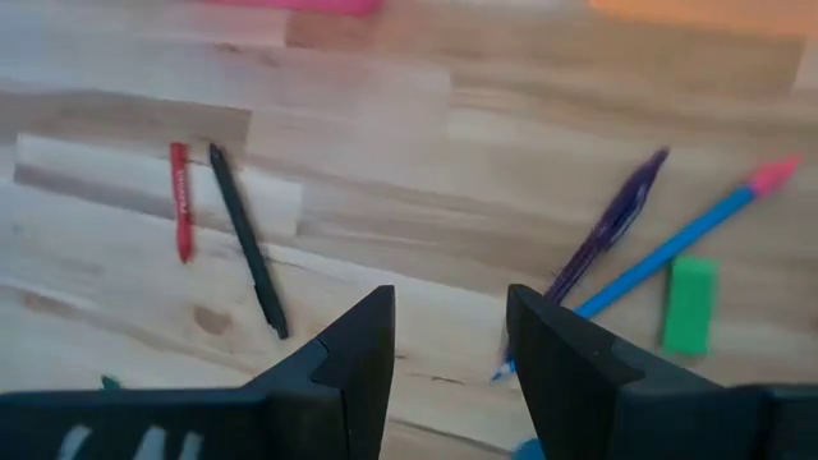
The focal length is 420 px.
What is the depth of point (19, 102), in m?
0.36
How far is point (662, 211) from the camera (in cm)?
21.8
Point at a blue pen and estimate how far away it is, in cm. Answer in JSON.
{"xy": [665, 249], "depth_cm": 21.5}
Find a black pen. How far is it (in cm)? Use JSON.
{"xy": [252, 256], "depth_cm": 28.6}
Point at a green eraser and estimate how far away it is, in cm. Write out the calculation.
Location: (692, 304)
Endpoints: (681, 353), (697, 257)
Size in the image = √((697 − 681)² + (353 − 257)²) = 97 px
True size ≈ 5.1 cm
Depth = focal length × true size ÷ size in the image = 420 × 5.1 ÷ 97 = 22.1 cm
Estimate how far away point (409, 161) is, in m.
0.26
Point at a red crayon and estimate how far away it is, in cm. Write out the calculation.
Location: (182, 198)
Endpoints: (178, 142), (187, 260)
Size in the image = √((187 − 178)² + (260 − 142)²) = 118 px
True size ≈ 8.9 cm
Depth = focal length × true size ÷ size in the image = 420 × 8.9 ÷ 118 = 31.7 cm
